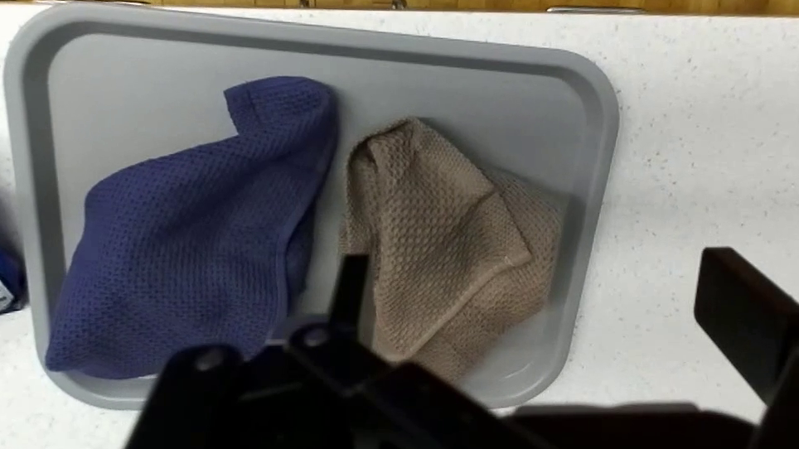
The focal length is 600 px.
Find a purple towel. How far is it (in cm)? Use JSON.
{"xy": [189, 264], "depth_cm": 40.5}
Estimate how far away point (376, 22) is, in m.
0.41
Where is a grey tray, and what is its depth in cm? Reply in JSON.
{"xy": [119, 71], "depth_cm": 40.1}
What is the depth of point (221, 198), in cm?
40.1
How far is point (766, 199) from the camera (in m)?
0.51
